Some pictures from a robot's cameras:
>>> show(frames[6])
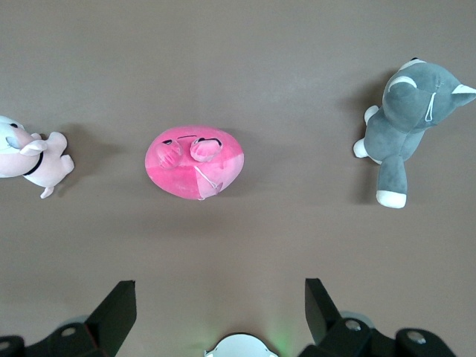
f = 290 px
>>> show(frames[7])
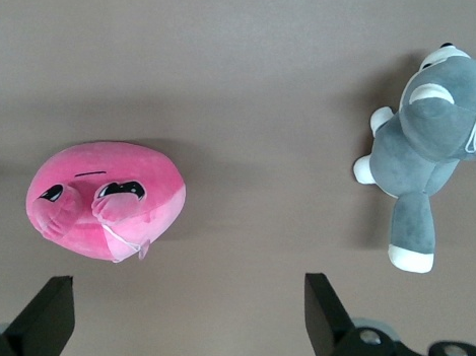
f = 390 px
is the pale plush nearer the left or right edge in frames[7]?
Right
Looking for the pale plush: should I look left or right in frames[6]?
Right
